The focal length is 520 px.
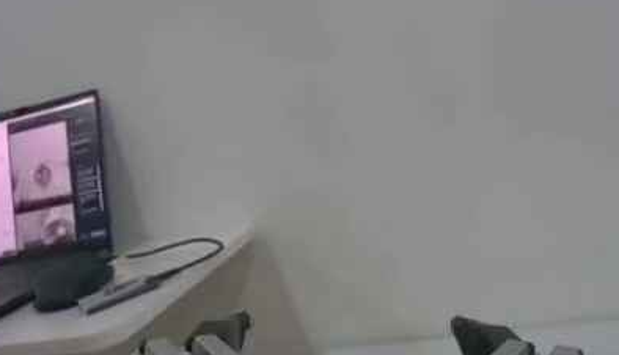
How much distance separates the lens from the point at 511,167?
0.686m

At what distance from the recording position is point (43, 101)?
36.31 inches

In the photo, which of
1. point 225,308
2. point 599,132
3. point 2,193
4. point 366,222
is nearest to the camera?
point 599,132

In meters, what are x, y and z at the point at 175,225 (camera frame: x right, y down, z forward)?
(-0.218, 0.079, 0.852)

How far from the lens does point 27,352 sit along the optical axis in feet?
1.584

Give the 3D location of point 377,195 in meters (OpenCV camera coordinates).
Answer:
(0.099, 0.026, 0.745)

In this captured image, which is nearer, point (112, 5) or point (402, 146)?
point (402, 146)

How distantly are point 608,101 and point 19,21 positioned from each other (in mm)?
937

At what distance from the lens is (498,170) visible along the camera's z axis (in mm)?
691

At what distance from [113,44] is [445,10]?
528 millimetres

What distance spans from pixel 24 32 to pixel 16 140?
18.7 centimetres

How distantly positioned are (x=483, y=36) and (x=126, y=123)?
1.867 feet

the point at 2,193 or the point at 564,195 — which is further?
the point at 2,193

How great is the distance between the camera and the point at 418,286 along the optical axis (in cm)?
73.5

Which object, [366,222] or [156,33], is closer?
[366,222]

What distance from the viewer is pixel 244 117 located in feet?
2.630

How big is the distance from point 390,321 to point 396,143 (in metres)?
0.259

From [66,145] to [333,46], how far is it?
1.545 feet

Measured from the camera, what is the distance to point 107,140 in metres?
0.885

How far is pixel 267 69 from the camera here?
30.89 inches

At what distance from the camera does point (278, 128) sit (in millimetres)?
785

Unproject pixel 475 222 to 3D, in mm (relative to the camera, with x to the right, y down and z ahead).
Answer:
(229, 62, 705)

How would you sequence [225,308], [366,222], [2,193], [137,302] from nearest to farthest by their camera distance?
[137,302] < [366,222] < [225,308] < [2,193]
